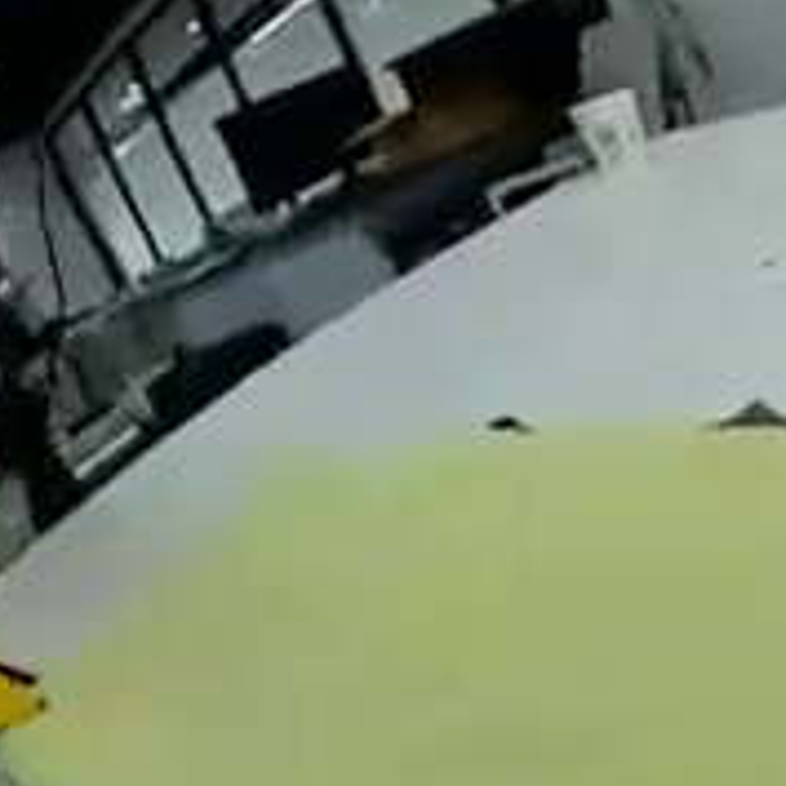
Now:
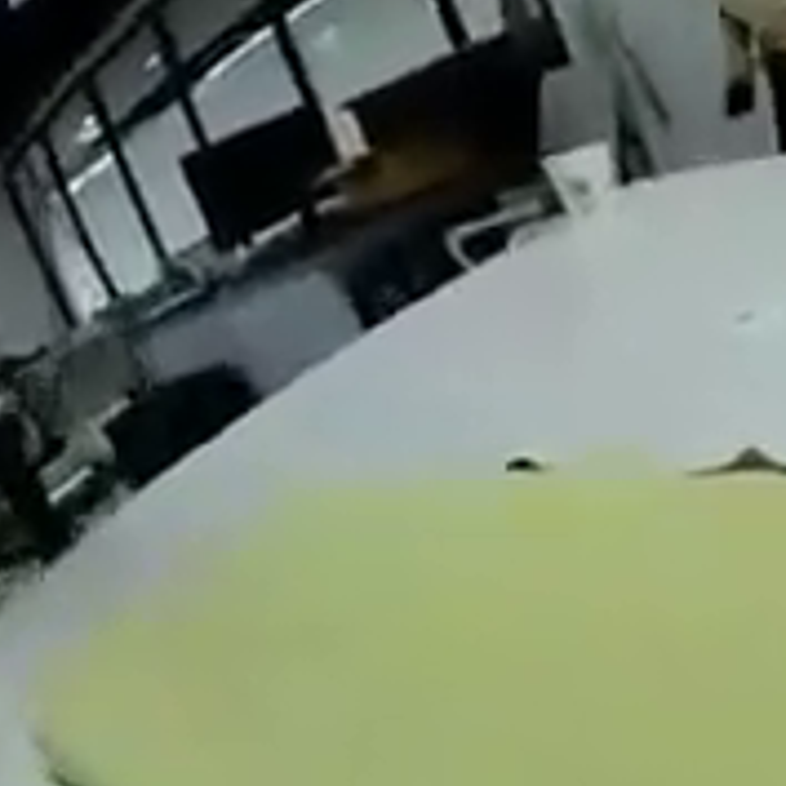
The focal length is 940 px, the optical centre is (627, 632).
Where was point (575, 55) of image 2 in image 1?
[616, 9]
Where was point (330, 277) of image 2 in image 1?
[371, 234]
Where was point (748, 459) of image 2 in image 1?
[755, 413]
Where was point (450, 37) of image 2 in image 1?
out of view
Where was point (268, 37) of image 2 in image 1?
[311, 1]
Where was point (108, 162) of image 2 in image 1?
[152, 127]
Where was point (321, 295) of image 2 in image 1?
[362, 252]
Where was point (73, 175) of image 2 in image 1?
[117, 140]
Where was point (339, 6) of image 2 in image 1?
out of view
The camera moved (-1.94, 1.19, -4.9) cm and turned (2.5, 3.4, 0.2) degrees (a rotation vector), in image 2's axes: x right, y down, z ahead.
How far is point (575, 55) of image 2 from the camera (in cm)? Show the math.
In image 1: (616, 9)
Lens distortion: too large to triangulate
Estimated depth ~ 225.4 cm
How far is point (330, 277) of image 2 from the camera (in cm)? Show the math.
In image 1: (371, 234)
Lens distortion: too large to triangulate
Estimated depth ~ 210.3 cm
